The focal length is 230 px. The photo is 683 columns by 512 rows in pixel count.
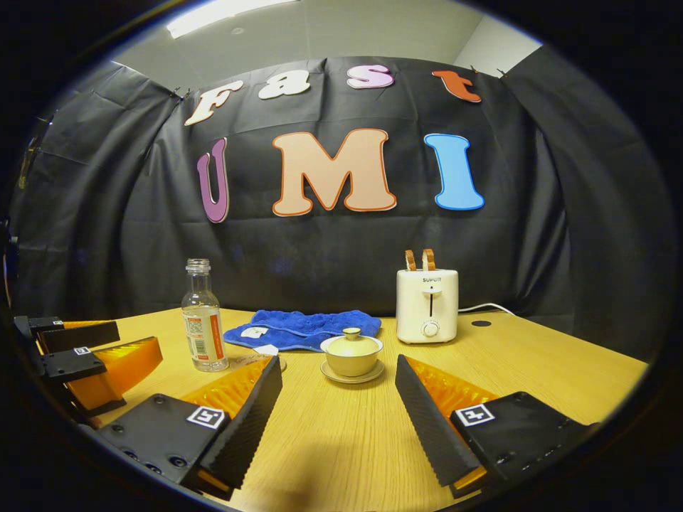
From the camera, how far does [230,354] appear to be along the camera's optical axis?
1.204 feet

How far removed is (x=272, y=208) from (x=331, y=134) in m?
0.35

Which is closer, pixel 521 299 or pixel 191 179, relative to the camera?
pixel 521 299

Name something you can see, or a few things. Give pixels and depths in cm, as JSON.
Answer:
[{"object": "teacup", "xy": [351, 353], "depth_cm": 28.3}, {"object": "bottle", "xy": [203, 318], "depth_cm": 28.4}]

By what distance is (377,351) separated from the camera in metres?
0.29

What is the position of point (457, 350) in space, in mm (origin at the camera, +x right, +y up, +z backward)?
(234, -214, -380)

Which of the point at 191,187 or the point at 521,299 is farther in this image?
the point at 191,187

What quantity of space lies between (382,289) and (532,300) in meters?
0.56

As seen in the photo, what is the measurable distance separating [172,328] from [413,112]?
1114mm

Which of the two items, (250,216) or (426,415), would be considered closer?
(426,415)

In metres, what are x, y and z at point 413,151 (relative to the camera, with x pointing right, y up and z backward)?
(0.235, 0.389, -0.650)

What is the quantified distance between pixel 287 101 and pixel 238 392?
100.4 cm

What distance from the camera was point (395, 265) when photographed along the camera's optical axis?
2.195ft

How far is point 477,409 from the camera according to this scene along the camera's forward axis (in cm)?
6.1

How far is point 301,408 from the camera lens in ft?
0.73

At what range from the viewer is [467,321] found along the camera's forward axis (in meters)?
0.57

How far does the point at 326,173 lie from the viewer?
0.66 metres

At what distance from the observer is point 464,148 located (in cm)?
62.7
